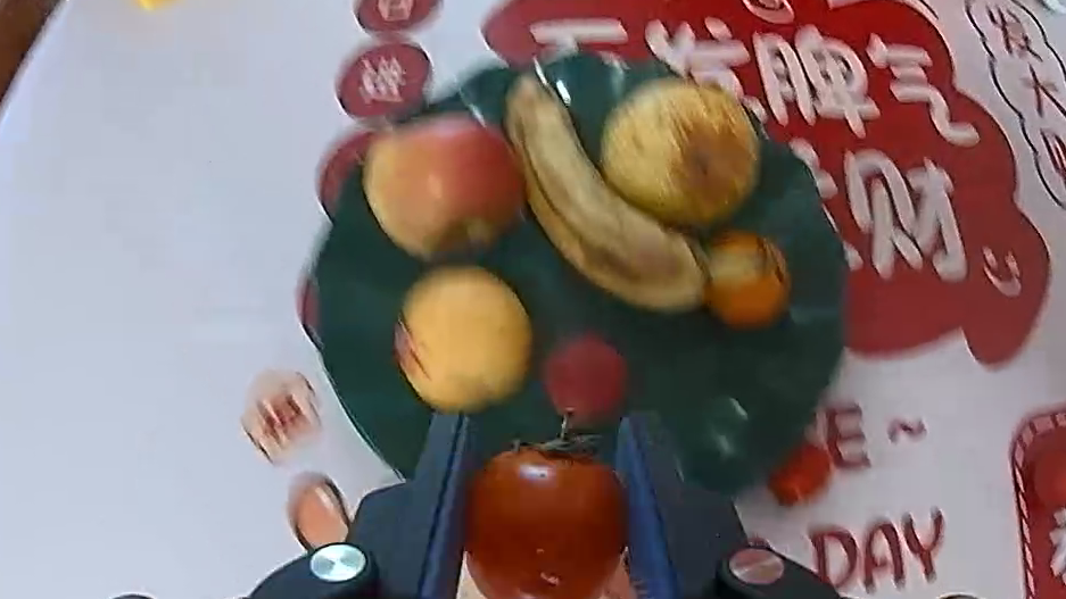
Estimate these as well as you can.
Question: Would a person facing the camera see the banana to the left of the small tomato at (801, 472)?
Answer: No.

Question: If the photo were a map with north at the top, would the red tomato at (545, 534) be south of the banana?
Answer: Yes.

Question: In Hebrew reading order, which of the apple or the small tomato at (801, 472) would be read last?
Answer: The apple.

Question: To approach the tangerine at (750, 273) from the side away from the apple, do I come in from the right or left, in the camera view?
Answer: Right.

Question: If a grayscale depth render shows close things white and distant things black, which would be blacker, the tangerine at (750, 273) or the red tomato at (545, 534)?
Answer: The tangerine.

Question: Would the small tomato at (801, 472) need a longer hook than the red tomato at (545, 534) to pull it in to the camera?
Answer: Yes.

